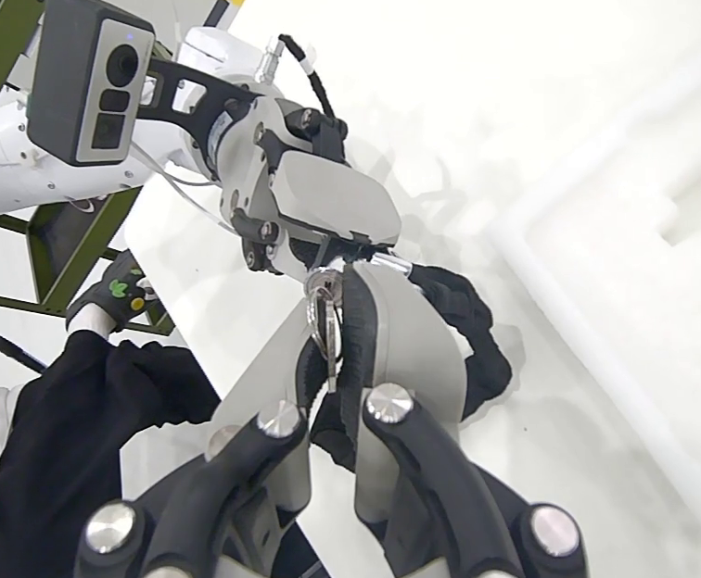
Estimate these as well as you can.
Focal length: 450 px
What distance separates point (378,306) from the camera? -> Roughly 0.102 metres.
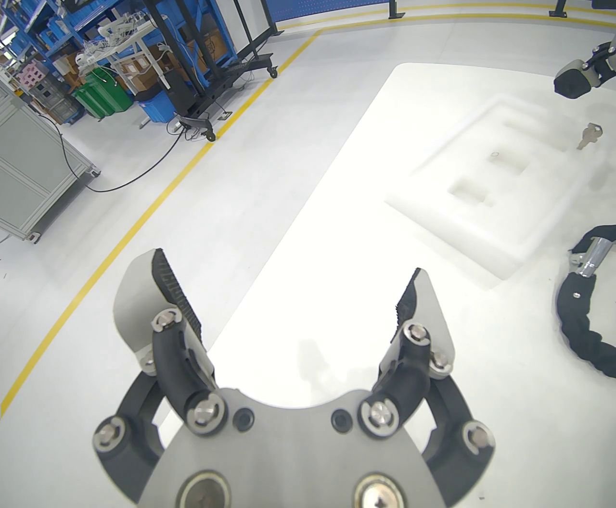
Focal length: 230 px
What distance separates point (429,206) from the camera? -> Roughly 0.319 metres.
